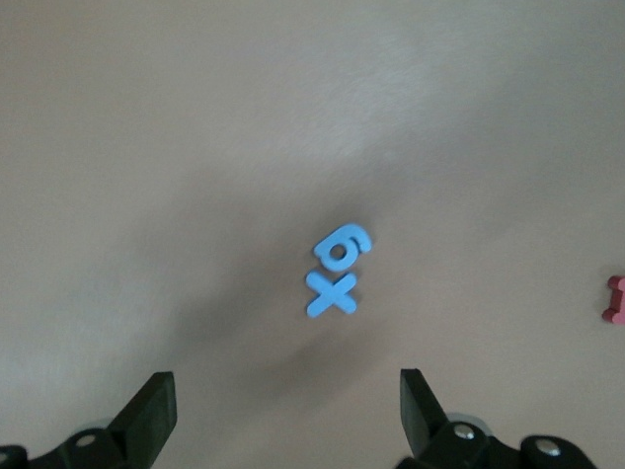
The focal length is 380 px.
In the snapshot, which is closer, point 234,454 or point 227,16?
point 227,16

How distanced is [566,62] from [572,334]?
0.179 m

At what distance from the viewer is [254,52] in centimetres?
22.8

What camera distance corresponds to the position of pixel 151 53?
226 millimetres

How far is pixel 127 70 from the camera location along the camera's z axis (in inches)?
8.96

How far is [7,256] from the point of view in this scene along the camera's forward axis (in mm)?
244

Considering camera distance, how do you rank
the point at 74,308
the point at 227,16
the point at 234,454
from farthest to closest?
the point at 234,454, the point at 74,308, the point at 227,16

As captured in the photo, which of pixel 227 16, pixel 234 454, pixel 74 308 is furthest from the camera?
pixel 234 454

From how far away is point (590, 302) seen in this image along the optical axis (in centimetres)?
25.9

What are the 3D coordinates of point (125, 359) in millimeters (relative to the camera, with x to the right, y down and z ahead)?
(-127, 85, 258)

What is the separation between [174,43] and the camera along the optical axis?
22.6 cm

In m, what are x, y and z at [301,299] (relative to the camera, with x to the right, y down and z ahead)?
(-0.007, 0.043, 0.254)

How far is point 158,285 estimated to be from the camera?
25.0 cm

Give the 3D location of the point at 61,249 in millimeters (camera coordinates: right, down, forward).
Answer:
(-161, 10, 244)

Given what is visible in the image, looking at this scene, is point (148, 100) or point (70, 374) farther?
point (70, 374)

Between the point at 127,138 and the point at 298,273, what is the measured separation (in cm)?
13.6

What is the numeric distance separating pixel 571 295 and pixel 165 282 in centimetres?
27.3

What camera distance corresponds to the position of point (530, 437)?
0.328ft

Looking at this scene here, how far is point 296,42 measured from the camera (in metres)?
0.228

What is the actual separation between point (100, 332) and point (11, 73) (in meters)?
0.167

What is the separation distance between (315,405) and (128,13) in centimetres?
27.6

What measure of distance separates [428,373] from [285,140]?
18.5cm
